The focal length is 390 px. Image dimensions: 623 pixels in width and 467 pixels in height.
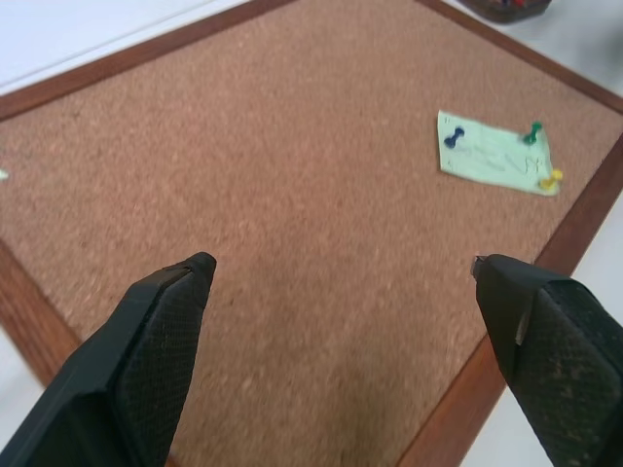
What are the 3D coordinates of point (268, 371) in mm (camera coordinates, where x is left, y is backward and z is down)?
(16, -149, 53)

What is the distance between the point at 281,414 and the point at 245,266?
0.207 feet

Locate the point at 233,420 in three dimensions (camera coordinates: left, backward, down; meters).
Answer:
(0.028, -0.139, 0.068)

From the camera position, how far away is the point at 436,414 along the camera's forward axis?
0.492 ft

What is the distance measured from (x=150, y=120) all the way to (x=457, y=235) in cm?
17.2

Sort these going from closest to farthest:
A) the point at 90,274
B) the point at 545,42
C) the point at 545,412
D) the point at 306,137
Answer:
the point at 545,412 < the point at 90,274 < the point at 306,137 < the point at 545,42

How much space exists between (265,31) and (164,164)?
0.425ft

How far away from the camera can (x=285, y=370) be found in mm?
150

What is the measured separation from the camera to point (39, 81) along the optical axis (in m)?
0.206

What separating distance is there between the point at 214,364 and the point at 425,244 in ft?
0.370

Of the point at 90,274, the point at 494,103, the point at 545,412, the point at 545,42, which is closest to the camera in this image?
the point at 545,412

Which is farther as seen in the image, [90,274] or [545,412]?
[90,274]

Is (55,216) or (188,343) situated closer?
(188,343)

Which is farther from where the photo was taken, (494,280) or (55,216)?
(55,216)

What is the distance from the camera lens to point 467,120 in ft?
0.786

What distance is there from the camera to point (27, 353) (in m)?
0.139

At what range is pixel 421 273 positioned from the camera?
181 mm

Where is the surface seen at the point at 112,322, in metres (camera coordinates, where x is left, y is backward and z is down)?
(0.034, -0.066, 0.015)

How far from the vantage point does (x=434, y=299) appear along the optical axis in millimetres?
175

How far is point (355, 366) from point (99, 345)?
0.371ft

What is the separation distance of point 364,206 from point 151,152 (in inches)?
4.40

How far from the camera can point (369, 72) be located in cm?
25.2

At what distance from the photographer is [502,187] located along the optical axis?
0.714ft
